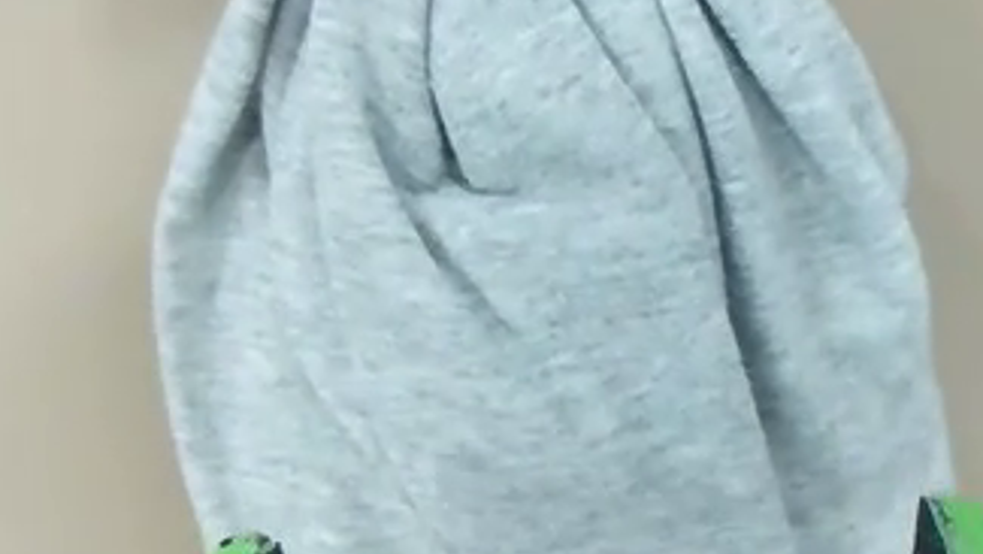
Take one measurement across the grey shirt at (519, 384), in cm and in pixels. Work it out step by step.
Actual size ~ 13.1 cm
Edges: (173, 427), (929, 334)
Size in the image = sqrt((929 - 173)**2 + (427 - 334)**2) = 762 px
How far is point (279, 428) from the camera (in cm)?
17.8
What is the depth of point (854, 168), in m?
0.161
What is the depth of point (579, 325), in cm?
15.6
